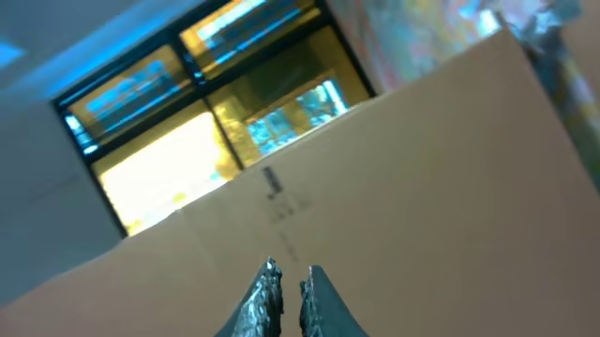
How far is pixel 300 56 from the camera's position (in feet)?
8.521

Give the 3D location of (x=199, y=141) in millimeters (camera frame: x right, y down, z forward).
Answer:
(-884, -229, 2737)

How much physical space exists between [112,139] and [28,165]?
75.4 centimetres

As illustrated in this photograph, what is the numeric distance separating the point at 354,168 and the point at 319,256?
0.216 meters

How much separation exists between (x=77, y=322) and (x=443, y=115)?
40.79 inches

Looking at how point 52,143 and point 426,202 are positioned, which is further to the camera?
point 52,143

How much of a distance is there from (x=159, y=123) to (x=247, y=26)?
1162 mm

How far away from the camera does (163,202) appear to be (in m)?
2.800

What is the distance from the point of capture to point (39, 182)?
272.8cm

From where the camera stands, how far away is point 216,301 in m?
0.737

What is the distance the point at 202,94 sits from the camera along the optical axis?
2.701m

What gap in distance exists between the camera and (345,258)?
2.264 ft

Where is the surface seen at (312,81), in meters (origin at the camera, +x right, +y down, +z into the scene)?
(0.130, -0.731, 2.604)

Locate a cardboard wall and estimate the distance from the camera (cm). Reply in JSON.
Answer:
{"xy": [422, 168], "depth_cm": 65.8}

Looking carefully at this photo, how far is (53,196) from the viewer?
2.729 metres

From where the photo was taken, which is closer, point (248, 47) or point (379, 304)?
point (379, 304)

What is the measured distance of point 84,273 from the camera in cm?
77.5

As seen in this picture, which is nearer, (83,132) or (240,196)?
(240,196)
